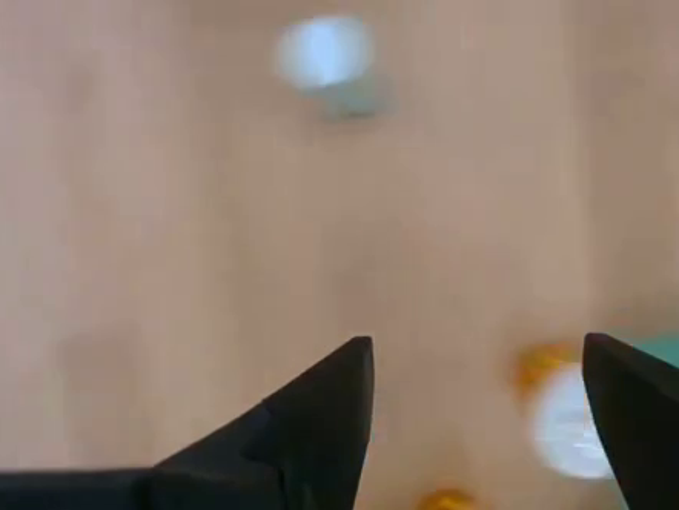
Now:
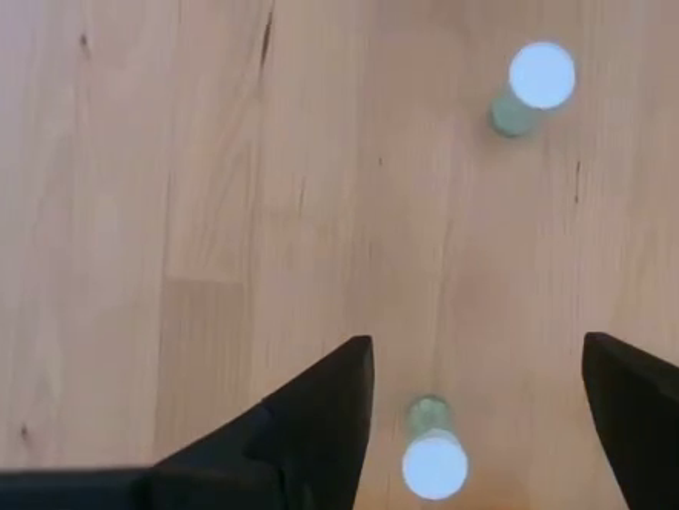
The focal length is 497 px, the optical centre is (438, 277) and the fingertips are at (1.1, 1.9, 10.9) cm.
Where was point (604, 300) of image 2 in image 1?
[492, 256]
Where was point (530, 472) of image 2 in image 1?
[467, 442]
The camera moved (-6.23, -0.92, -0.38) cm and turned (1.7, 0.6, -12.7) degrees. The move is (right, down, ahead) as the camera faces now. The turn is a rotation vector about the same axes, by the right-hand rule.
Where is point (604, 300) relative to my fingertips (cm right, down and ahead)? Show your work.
Match in image 1: (492, 256)
Lens distortion: small
With the camera's turn undone = (492, 256) rotated by (-1.7, -0.6, 12.7) degrees = (488, 282)
Parallax in x = 488 - 604 = -116 px
Pixels from centre = 488 - 438 = 50 px
Depth = (focal length × move right - pixels from centre × move ahead) / parallax = (497 × (-6.23) - 50 × (-0.38)) / (-116) = (-3096.31 - (-19)) / (-116) = -3077.31 / (-116) = 26.5 cm
Right of the camera = (x - centre x) × depth / focal length = (604 - 438) × 26.5 / 497 = 8.9 cm
Down from the camera = (y - centre y) × depth / focal length = (300 - 277) × 26.5 / 497 = 1.2 cm
From the fingertips = (right, down, depth) - fingertips = (8.9, 1.2, 26.5) - (1.1, 1.9, 10.9) = (7.8, -0.7, 15.6) cm
Between the fingers? no
